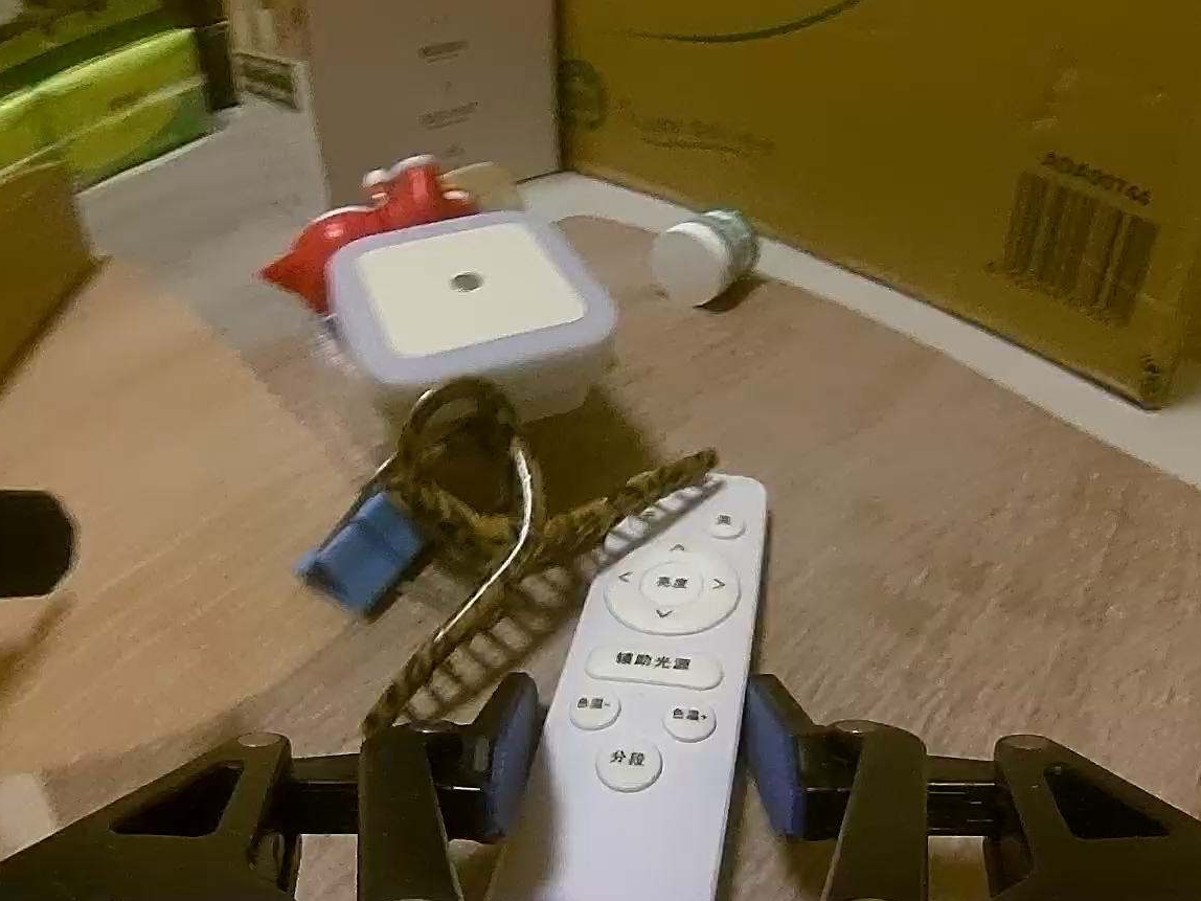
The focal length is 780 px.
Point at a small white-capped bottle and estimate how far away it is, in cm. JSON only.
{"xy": [701, 253], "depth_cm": 27.4}
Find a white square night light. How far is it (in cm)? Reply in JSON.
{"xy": [469, 311], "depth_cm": 17.9}
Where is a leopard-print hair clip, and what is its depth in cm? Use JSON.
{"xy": [495, 536], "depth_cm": 16.7}
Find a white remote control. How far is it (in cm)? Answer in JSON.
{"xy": [659, 693], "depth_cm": 14.1}
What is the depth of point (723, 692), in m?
0.141
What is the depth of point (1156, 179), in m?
0.199
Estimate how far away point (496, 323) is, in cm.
17.7
